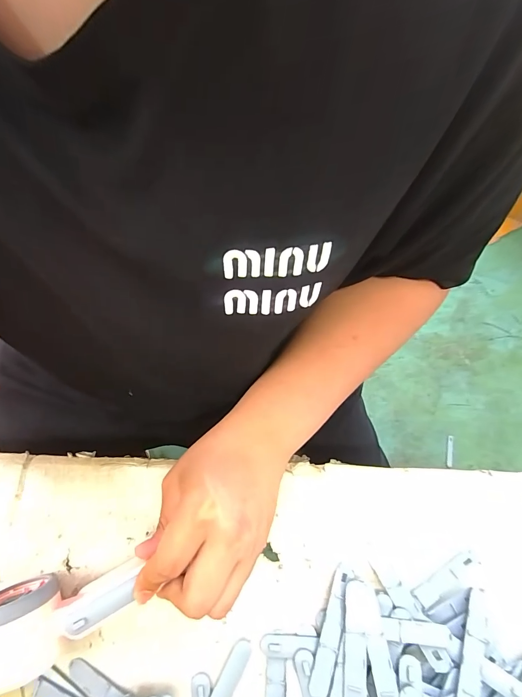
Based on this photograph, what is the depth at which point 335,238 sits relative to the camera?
0.208 metres

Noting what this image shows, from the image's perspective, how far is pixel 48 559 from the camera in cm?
22.5

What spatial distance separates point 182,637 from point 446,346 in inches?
48.15

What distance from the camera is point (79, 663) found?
20.3cm

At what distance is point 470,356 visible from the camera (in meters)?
1.171

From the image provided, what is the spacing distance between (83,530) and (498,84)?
15.25 inches

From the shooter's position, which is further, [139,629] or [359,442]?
[359,442]

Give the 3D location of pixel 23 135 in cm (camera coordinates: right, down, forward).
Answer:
(-12.0, -10.3, 16.5)

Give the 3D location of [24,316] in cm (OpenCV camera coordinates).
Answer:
(-18.8, -2.3, 23.8)

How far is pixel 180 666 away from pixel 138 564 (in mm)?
83

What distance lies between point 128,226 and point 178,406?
187mm

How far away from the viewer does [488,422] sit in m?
1.178

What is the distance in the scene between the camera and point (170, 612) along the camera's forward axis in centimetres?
22.1

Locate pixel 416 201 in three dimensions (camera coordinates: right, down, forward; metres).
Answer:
(0.094, -0.088, 0.245)

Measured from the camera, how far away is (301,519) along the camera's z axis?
0.881 feet

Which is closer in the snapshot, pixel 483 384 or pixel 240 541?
pixel 240 541

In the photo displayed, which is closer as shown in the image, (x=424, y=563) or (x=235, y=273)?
(x=235, y=273)

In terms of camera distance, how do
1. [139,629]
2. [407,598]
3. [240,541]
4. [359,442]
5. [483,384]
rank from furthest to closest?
[483,384]
[359,442]
[407,598]
[139,629]
[240,541]

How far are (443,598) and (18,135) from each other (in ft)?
1.360

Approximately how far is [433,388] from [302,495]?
39.51 inches

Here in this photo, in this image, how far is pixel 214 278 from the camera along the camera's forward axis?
0.689 feet

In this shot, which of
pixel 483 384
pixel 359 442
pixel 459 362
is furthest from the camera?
pixel 483 384

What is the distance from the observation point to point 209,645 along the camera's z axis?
22.0 cm
